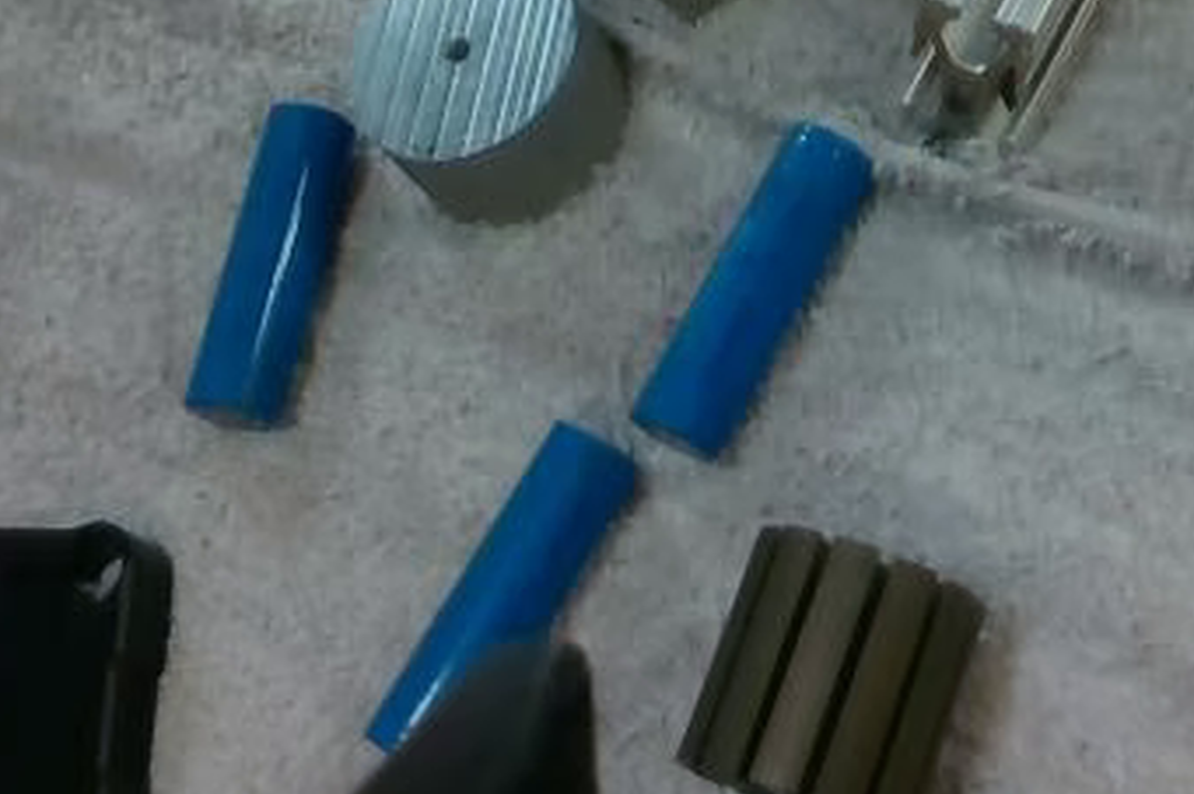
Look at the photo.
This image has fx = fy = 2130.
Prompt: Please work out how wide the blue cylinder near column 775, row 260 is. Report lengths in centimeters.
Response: 1.8

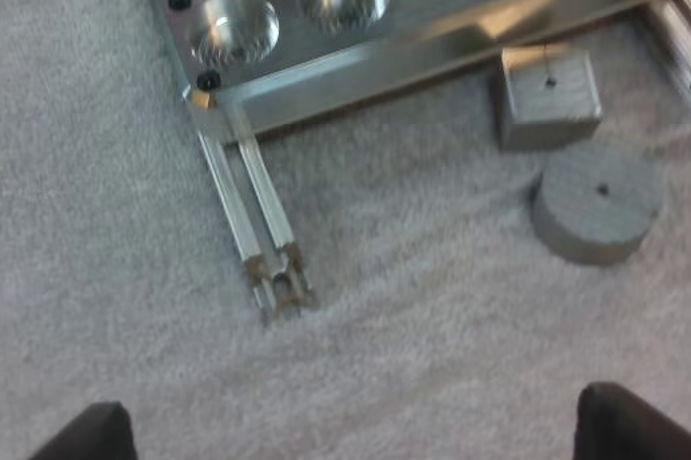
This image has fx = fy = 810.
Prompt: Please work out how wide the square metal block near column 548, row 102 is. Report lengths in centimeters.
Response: 4.3

